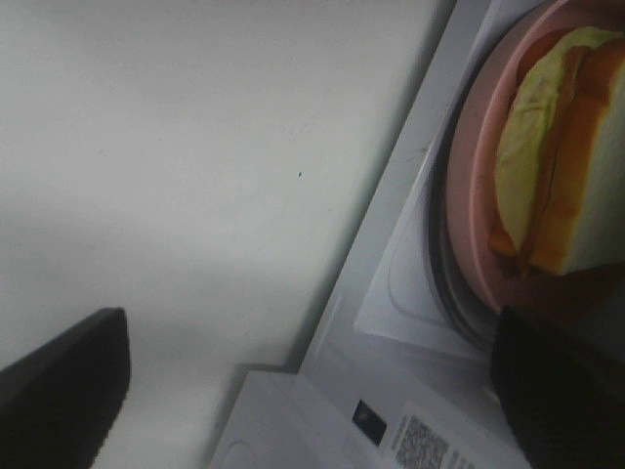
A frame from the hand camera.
Holding the sandwich still, which way must the gripper be shifted, right or left as the camera sees it, to end up at the sandwich? Return JSON.

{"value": "right"}

If something struck the sandwich on its right as seen in the photo, would the sandwich move toward the edge or the middle of the frame? Return JSON.

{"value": "the middle"}

